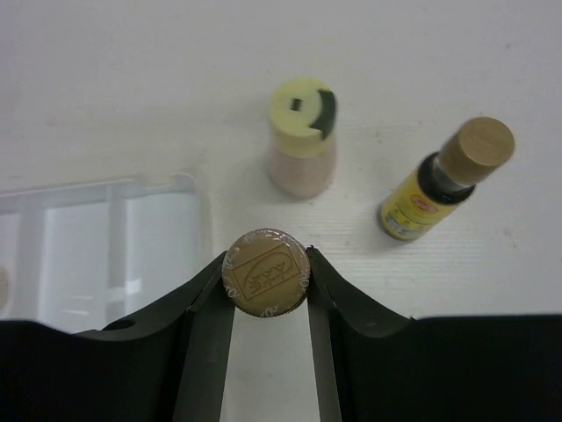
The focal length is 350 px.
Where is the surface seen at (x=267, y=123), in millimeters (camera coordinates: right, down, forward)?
(-15, -91, 349)

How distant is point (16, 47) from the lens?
0.39 metres

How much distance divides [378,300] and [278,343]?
93mm

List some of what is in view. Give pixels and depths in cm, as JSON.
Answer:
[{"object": "brown-capped amber bottle", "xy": [265, 273], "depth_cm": 11.0}, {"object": "tray", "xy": [115, 186], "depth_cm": 30.5}]

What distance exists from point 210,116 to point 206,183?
0.07m

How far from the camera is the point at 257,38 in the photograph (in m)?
0.38

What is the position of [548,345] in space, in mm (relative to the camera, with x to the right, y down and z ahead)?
(25, 12, 32)

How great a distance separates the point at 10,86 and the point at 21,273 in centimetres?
21.3

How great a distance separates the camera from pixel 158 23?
391mm

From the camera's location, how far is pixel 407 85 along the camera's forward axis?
0.35 metres

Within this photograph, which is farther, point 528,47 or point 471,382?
point 528,47

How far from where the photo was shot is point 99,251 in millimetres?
318

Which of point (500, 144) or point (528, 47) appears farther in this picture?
point (528, 47)

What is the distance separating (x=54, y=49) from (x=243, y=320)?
370 millimetres

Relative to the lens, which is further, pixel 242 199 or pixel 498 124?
pixel 242 199

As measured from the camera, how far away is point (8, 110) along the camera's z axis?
0.37 metres

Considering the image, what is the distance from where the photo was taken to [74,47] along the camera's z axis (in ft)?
1.27

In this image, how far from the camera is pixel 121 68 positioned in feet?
1.23
